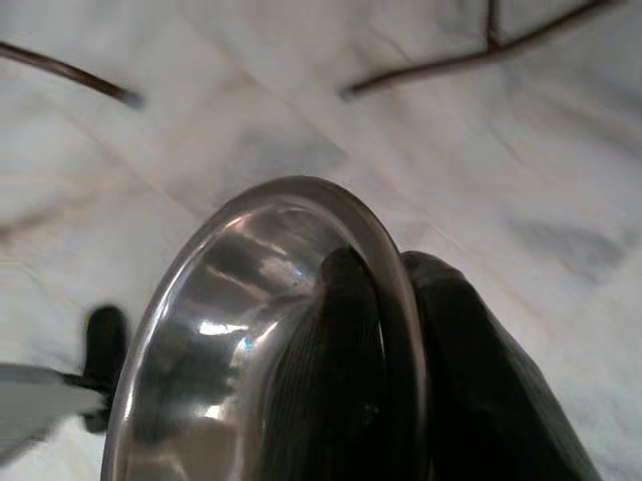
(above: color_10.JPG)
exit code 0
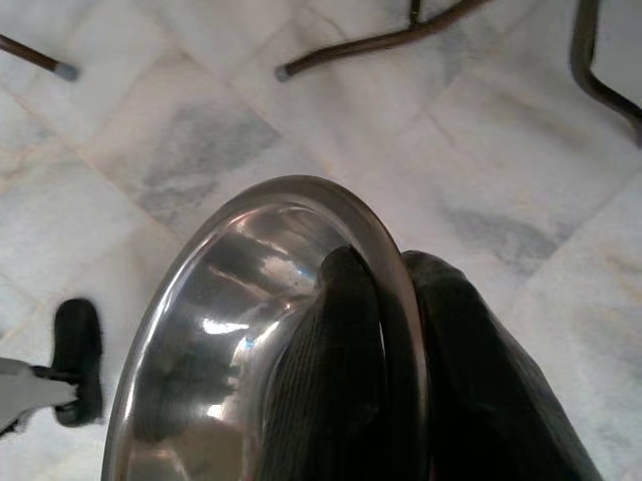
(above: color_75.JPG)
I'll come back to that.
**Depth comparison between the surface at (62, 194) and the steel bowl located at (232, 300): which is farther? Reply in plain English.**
In terms of distance to the camera, between the surface at (62, 194) and the steel bowl located at (232, 300) the larger belongs to the surface at (62, 194).

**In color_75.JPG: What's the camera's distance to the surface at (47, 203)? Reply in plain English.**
The camera is separated from the surface at (47, 203) by 68.0 cm.

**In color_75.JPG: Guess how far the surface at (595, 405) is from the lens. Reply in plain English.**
From the look of it, the surface at (595, 405) is 66.9 cm from the camera.

